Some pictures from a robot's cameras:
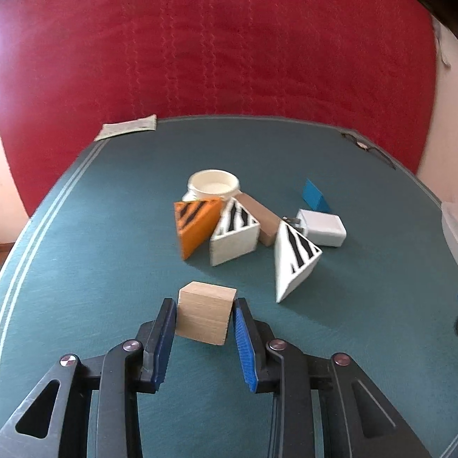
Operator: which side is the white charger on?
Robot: Right
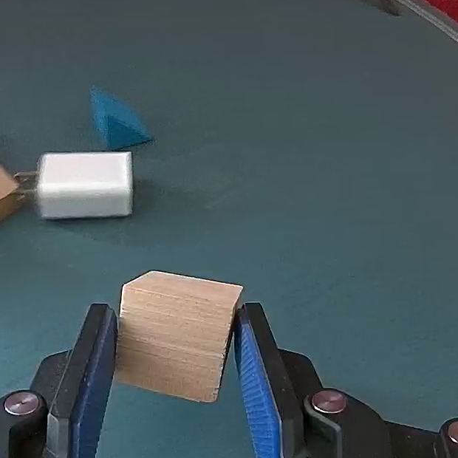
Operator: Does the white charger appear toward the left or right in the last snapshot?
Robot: Left
